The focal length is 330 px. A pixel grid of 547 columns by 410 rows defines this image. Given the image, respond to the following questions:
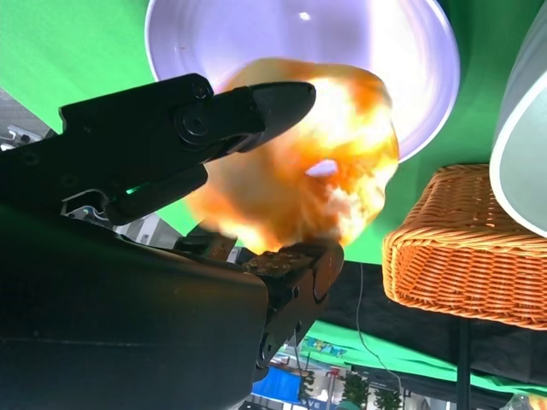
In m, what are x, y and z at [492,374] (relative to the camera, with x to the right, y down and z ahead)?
(0.447, 0.356, 0.683)

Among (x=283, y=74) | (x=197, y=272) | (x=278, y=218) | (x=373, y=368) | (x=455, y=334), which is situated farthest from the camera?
(x=373, y=368)

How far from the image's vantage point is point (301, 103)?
0.102 m

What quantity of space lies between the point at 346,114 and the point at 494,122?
0.179 meters

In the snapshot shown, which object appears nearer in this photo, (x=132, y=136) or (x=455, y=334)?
(x=132, y=136)

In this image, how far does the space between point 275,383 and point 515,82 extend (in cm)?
90.2

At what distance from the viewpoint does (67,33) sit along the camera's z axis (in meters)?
0.256

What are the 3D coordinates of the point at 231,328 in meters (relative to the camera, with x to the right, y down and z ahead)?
(-0.010, 0.027, 0.072)

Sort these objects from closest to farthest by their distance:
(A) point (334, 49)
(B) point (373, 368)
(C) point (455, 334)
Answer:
(A) point (334, 49), (C) point (455, 334), (B) point (373, 368)

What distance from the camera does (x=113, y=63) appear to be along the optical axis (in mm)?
274

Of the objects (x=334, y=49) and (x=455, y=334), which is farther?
(x=455, y=334)

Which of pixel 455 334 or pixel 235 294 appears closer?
pixel 235 294

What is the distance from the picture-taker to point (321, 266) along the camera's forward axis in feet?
0.408

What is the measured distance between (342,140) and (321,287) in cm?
5.8

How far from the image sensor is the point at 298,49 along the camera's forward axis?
220 millimetres

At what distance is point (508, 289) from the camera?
0.352 m

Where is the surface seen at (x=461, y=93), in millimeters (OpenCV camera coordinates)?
(126, -76, 226)

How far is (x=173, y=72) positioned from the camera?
0.786ft

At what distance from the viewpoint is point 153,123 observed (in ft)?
0.247

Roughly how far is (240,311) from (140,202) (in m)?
0.034

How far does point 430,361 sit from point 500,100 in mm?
688

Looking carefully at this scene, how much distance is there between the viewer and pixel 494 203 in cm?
24.1

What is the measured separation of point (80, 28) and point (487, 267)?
448 mm
